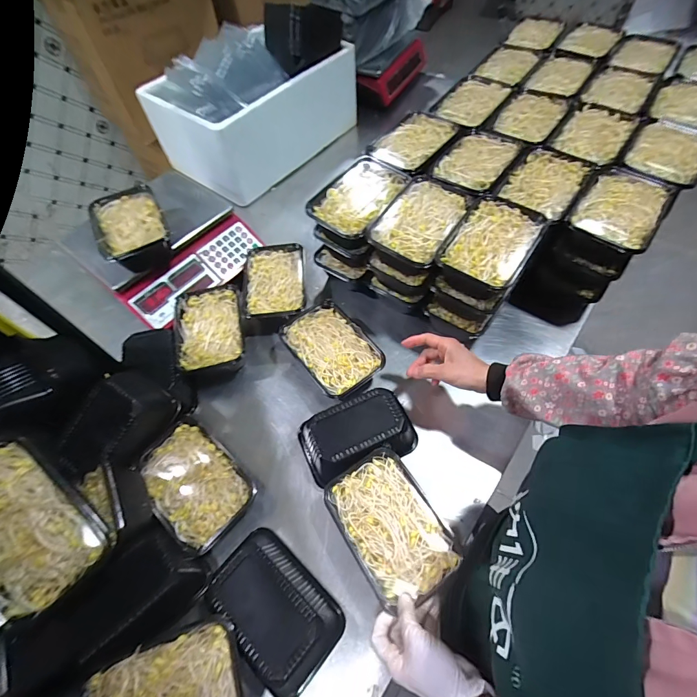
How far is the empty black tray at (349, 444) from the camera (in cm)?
58.3
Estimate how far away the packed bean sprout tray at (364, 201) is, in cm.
66.7
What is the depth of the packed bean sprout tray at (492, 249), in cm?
59.5
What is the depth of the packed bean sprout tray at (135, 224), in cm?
70.6
